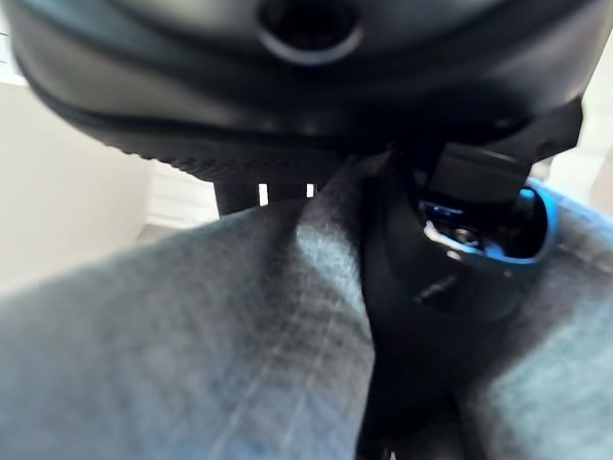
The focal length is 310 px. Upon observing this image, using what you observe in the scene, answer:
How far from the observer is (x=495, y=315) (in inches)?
2.38

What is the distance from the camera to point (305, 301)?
65 millimetres

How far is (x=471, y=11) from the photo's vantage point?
0.146 ft

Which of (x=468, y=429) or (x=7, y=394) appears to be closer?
(x=7, y=394)

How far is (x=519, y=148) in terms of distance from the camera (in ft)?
0.202

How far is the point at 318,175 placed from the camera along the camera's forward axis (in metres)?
0.081

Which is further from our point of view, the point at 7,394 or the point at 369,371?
the point at 369,371

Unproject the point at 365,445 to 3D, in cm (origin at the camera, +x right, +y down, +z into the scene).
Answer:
(1.5, 5.6, 8.0)

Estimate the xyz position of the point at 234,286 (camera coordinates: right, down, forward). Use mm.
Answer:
(-14, 11, 62)

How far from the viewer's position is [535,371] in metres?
0.060

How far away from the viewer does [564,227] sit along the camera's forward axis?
0.207ft

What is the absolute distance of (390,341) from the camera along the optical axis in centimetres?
6.8

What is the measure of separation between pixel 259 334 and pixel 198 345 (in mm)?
12

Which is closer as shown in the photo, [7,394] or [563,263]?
[7,394]

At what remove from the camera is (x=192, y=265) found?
0.059 metres

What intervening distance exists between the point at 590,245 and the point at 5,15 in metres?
0.112

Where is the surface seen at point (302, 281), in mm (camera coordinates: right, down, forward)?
(-1, 11, 67)

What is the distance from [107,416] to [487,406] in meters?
0.070

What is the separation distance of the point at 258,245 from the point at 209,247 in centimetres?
1.1

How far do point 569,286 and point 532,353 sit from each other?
0.015 m

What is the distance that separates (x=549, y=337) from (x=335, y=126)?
5.9cm
